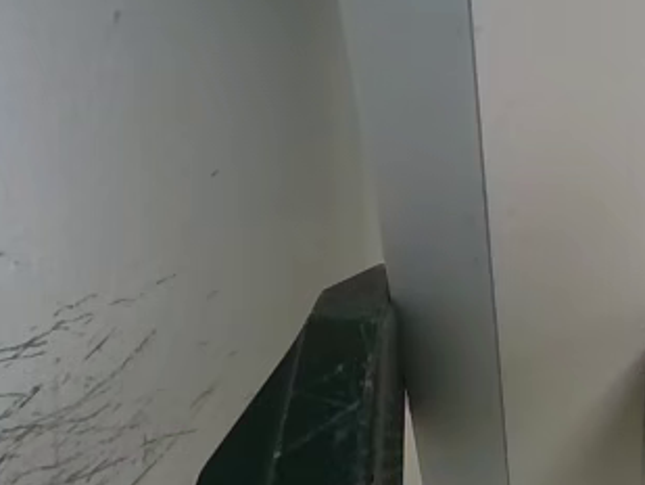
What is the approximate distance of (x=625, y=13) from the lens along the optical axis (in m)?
0.065

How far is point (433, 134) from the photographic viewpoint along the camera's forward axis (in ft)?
0.238

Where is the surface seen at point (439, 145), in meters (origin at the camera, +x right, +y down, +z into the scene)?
(0.010, -0.009, 0.073)

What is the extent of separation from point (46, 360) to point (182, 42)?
0.040 metres

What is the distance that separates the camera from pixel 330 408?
0.070m

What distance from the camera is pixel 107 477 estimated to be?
4.58 inches

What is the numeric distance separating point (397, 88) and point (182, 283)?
54 mm

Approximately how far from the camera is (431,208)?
0.248ft

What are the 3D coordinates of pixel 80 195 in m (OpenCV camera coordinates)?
(-0.027, -0.005, 0.097)

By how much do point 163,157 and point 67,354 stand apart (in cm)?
2.6

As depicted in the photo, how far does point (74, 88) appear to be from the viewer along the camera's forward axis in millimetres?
92

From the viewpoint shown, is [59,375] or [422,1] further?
[59,375]

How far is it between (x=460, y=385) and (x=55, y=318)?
0.155ft

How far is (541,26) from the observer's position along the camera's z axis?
0.066 metres

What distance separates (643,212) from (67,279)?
0.064 m

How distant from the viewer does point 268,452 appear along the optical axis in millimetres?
68

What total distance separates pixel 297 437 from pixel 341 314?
18 mm

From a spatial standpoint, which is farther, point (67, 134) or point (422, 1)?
point (67, 134)

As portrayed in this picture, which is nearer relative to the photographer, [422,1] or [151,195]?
[422,1]

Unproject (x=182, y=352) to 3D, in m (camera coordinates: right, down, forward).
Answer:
(-0.019, 0.015, 0.121)

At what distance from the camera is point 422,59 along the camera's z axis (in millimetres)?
70
